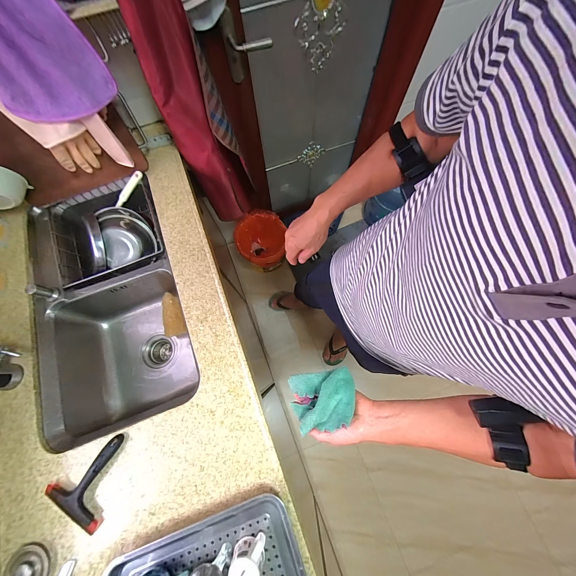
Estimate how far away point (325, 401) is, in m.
0.42
